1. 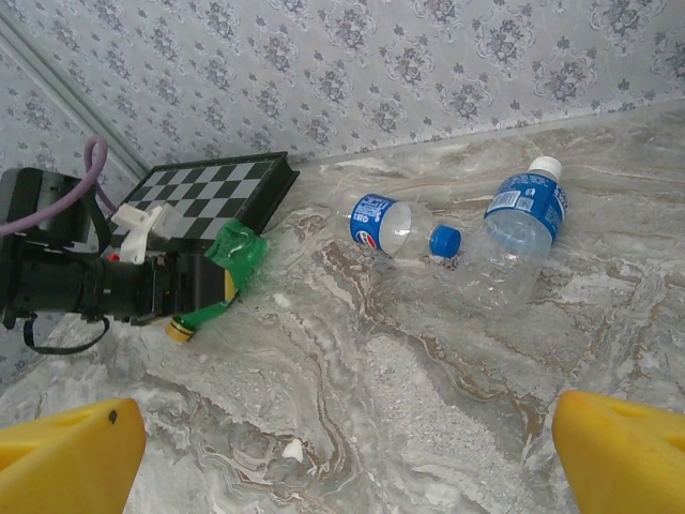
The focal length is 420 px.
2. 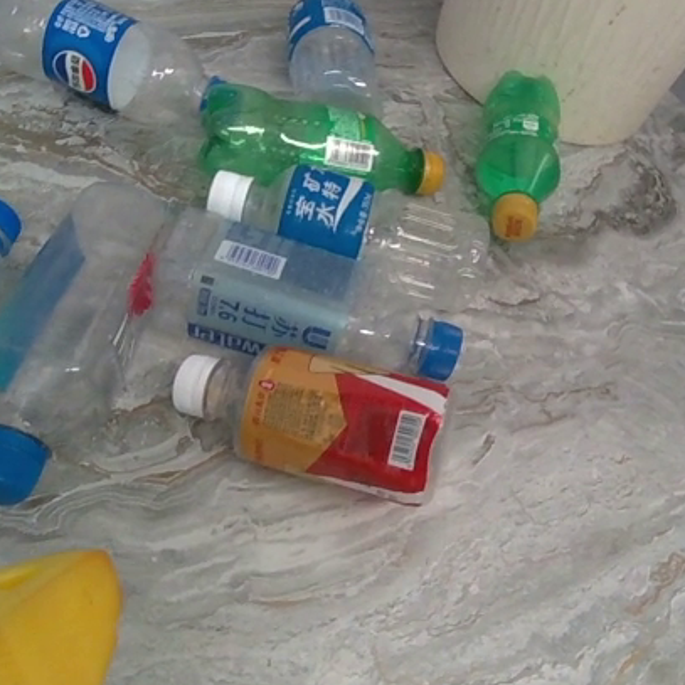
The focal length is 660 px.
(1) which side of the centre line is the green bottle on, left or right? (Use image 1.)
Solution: left
